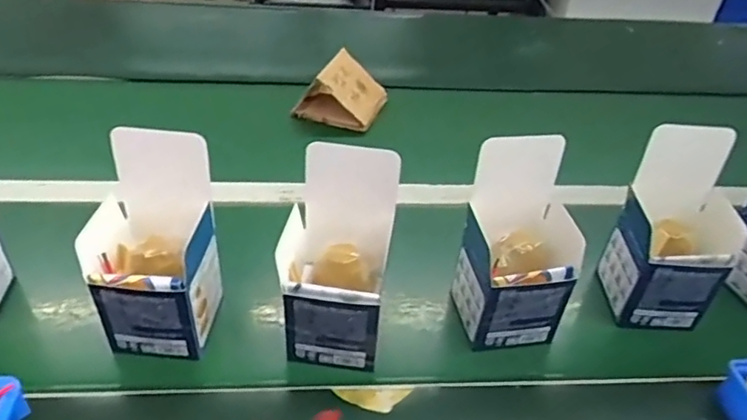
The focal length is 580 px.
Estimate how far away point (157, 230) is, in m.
0.456
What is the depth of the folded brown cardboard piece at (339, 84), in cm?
85.2
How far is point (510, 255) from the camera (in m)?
0.486
